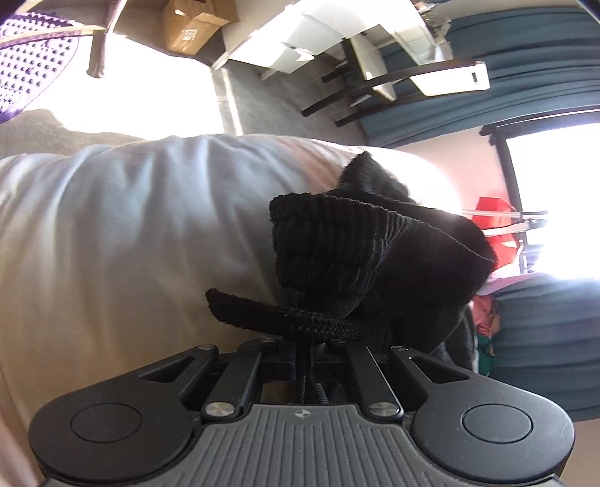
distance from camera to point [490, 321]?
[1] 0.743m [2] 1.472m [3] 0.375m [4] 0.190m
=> 2
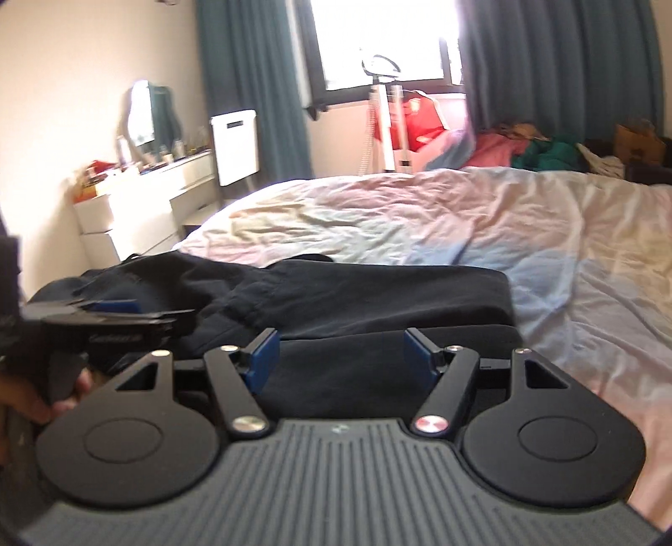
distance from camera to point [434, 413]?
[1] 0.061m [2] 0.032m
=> 1
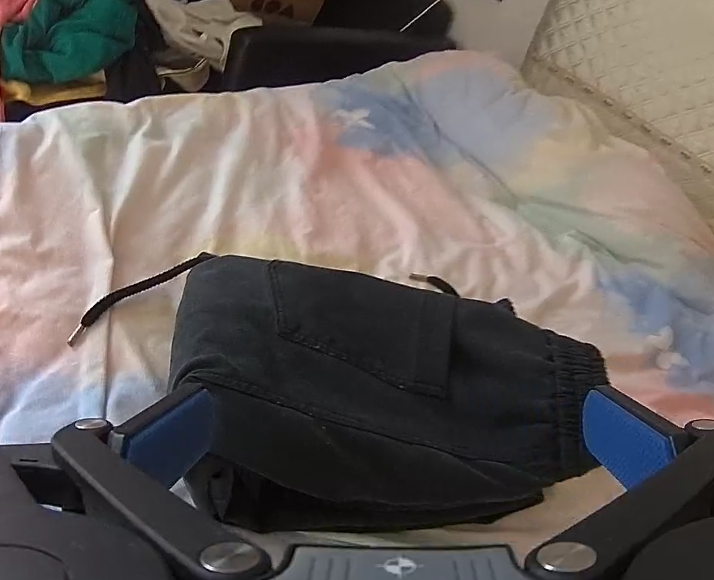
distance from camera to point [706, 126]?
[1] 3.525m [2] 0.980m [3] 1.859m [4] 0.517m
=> 2
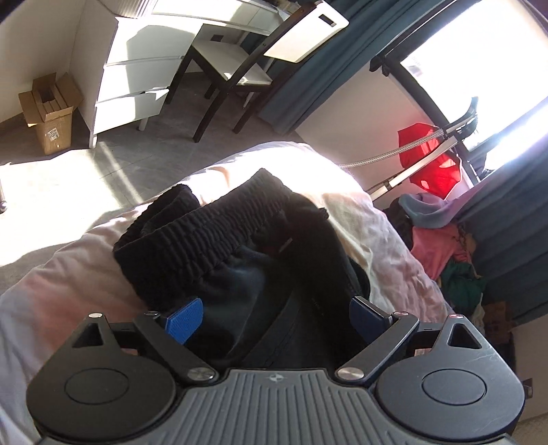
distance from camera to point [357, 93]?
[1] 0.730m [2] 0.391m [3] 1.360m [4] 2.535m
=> 3
